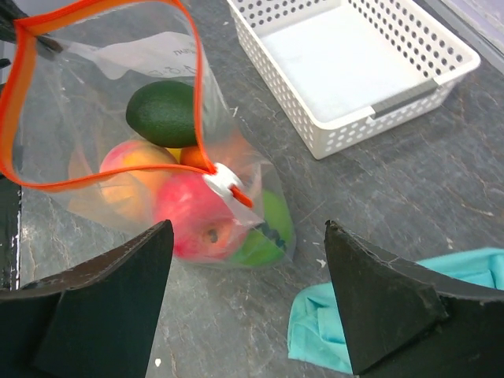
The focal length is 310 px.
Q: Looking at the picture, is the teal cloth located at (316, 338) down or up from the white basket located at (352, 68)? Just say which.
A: down
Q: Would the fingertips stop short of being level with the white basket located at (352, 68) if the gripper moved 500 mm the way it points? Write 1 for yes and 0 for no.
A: 0
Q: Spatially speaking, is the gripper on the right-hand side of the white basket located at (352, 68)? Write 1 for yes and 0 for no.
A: 0
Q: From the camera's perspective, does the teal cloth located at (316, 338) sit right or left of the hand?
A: right
